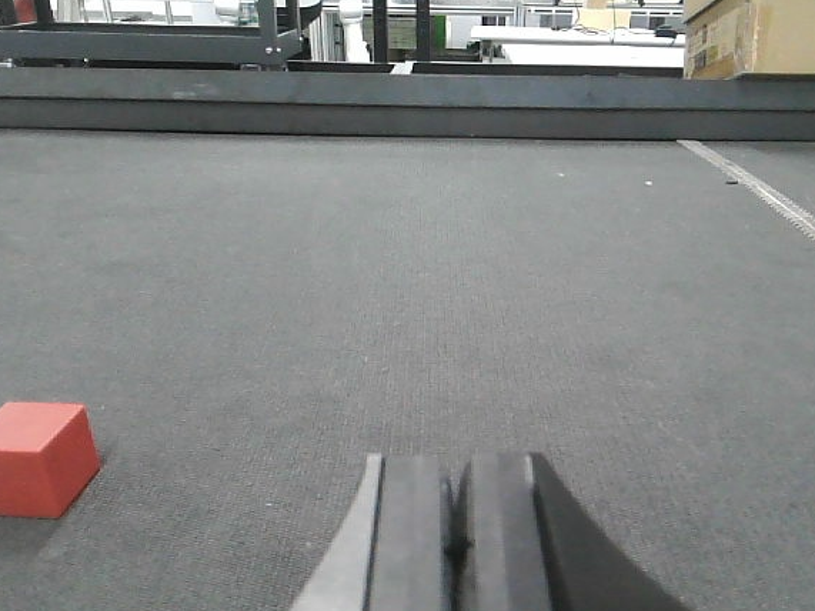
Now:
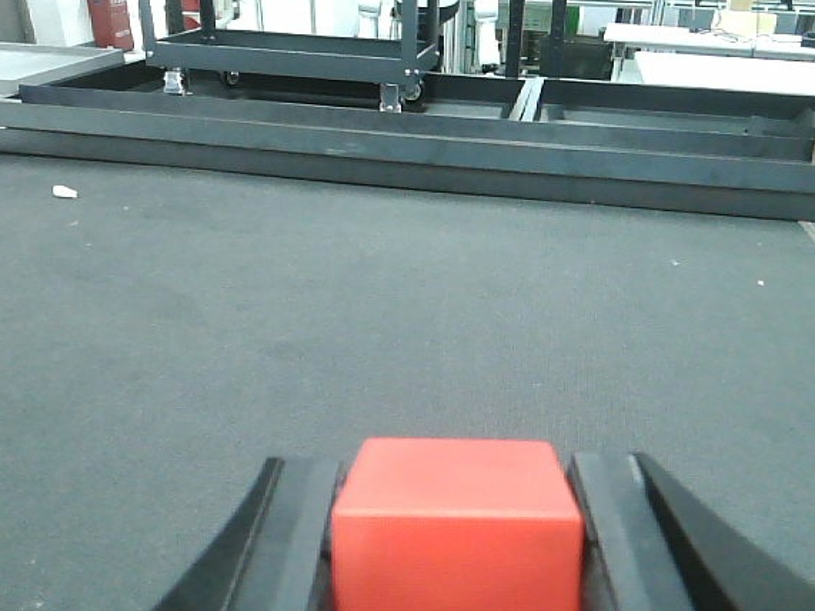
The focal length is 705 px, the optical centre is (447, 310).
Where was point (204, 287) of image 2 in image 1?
[19, 220]
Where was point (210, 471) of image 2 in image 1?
[8, 380]
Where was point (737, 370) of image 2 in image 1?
[637, 248]
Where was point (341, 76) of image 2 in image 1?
[196, 56]
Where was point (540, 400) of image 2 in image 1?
[428, 287]
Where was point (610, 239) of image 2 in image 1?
[492, 161]
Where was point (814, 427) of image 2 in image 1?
[723, 285]
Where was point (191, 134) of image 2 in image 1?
[11, 87]
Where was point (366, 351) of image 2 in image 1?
[221, 261]
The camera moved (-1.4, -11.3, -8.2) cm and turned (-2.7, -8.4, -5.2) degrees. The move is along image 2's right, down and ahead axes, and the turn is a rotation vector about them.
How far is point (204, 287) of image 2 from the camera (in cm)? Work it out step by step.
Same point in image 1: (19, 220)
Lens distortion: small
Without the rotation = (19, 220) rotated by (2.7, 8.4, 5.2) degrees = (157, 162)
Shift in y = 162 - 287 = -125 px
Pixels from centre = 162 - 310 = -148 px
Depth = (focal length * move down - pixels from centre * move ahead) / shift = (705 * (-11.3) - (-148) * (-8.2)) / (-125) = (-7966.5 - 1213.6) / (-125) = -9180.1 / (-125) = 73.4 cm
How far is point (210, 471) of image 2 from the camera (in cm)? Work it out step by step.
Same point in image 1: (8, 380)
Lens distortion: small
Without the rotation = (8, 380) rotated by (2.7, 8.4, 5.2) degrees = (138, 310)
Shift in y = 310 - 471 = -161 px
Pixels from centre = 310 - 310 = 0 px
Depth = (focal length * move down - pixels from centre * move ahead) / shift = (705 * (-11.3) - 0 * (-8.2)) / (-161) = (-7966.5 - 0) / (-161) = -7966.5 / (-161) = 49.5 cm
